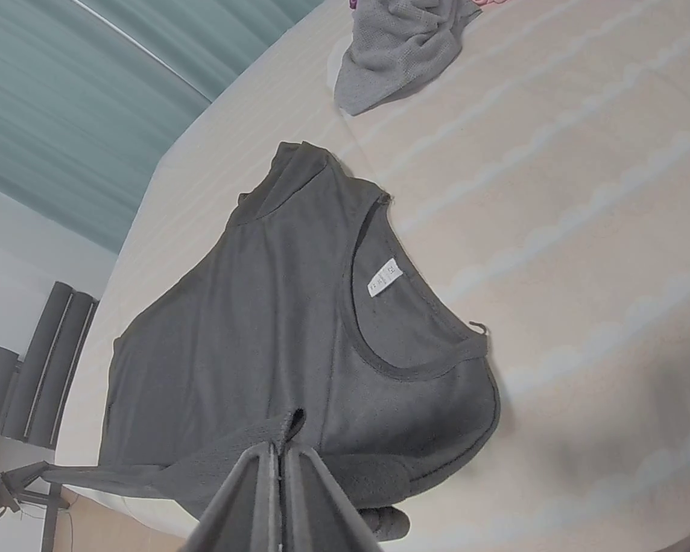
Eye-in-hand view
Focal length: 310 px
The depth of the point at (335,113) is 17.5 in.
Seen from the camera, the point at (499,207) lies at a depth of 9.2 in.
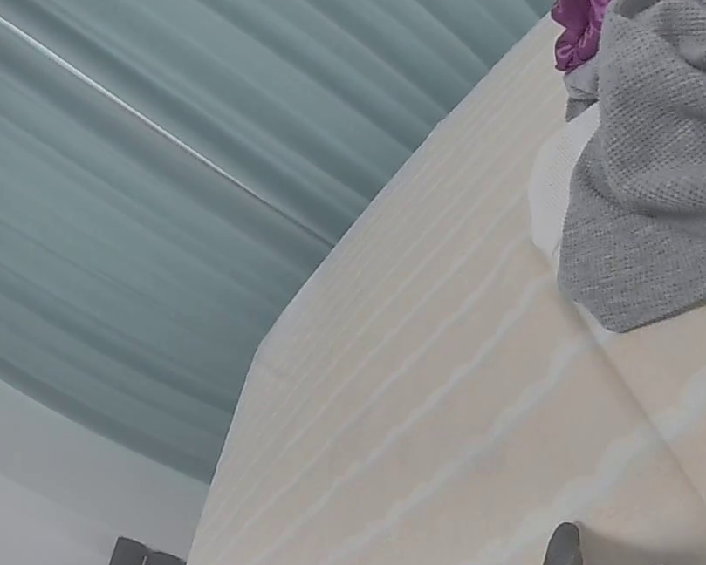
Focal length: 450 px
The depth of the point at (484,69) is 48.3 in.
Seen from the camera, the point at (222,52) lies at a depth of 52.5 in.
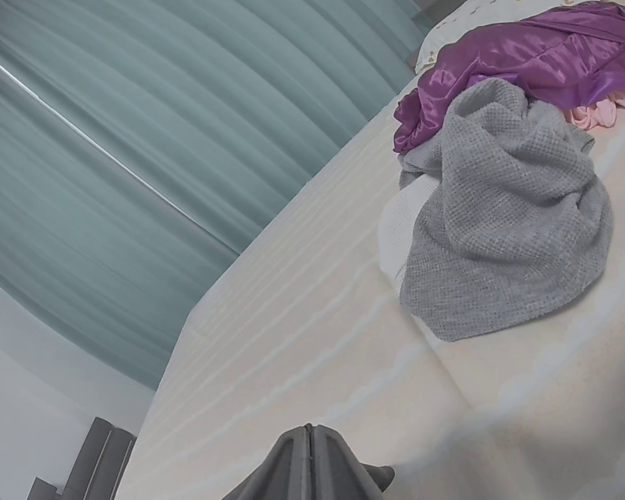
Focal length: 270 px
The depth of the point at (459,261) is 7.3 in.
Seen from the camera, the point at (256,68) lies at a depth of 44.6 in.
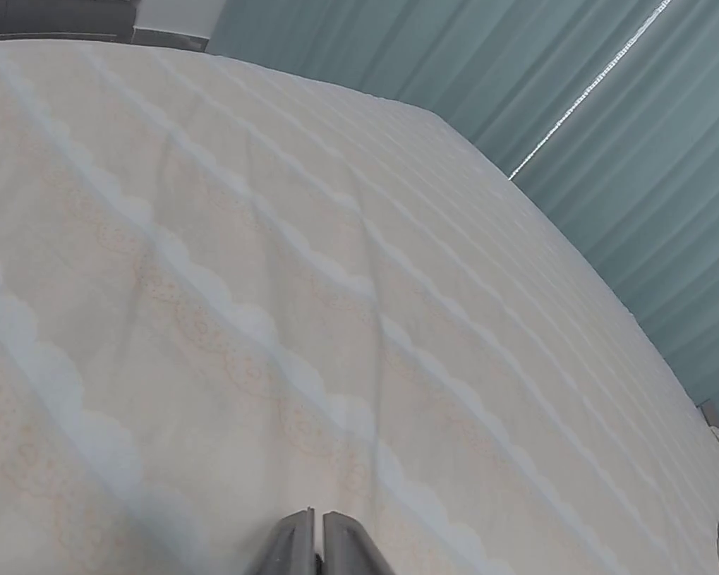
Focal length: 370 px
The depth of the point at (272,10) is 64.0 in.
Seen from the camera, the point at (103,211) lies at a depth of 5.8 in.
